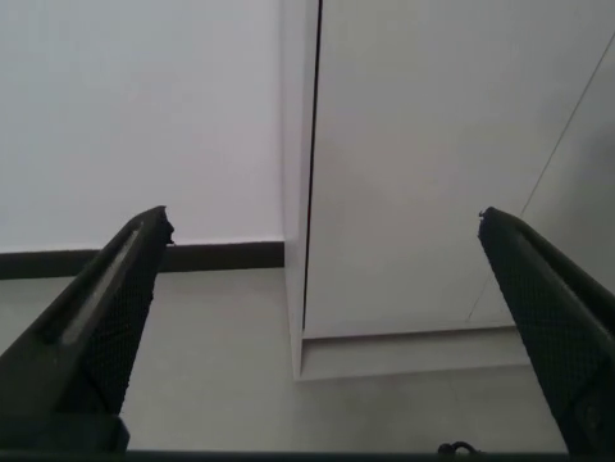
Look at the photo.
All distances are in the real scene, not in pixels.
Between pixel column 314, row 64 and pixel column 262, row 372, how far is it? They're about 47.5 centimetres apart.
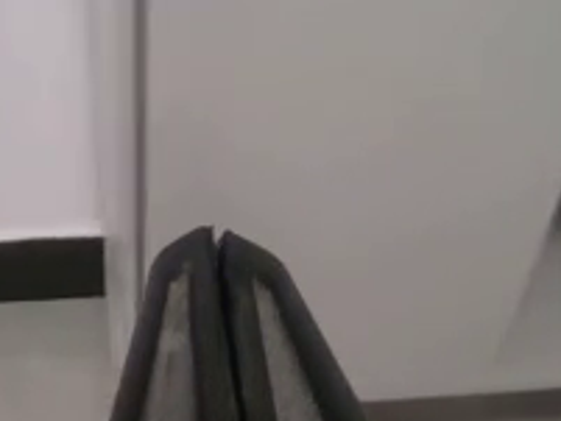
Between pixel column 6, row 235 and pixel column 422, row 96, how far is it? They're about 39.3 centimetres apart.
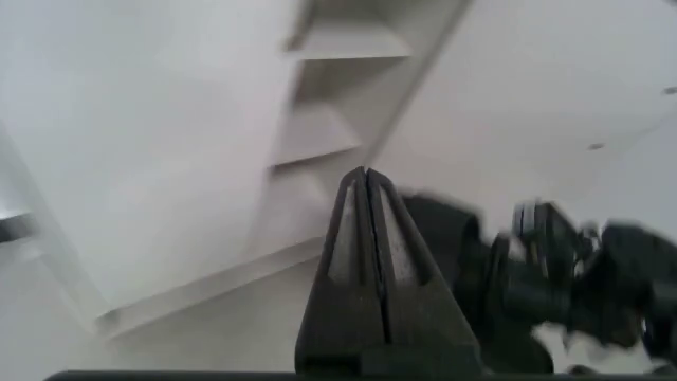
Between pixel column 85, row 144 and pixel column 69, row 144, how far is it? They're about 0.8 centimetres apart.
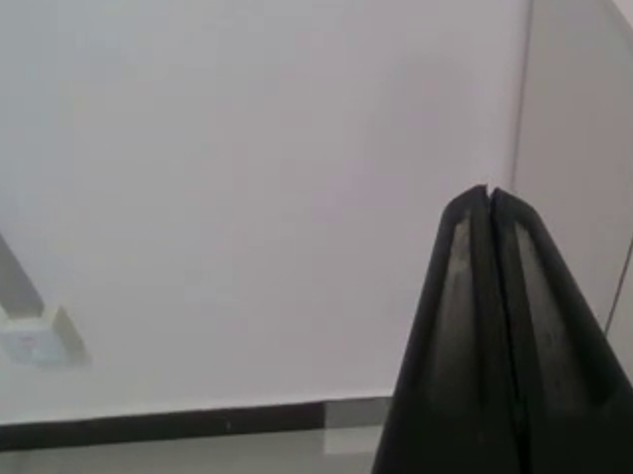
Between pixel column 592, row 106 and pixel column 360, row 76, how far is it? They're about 23.4 centimetres apart.
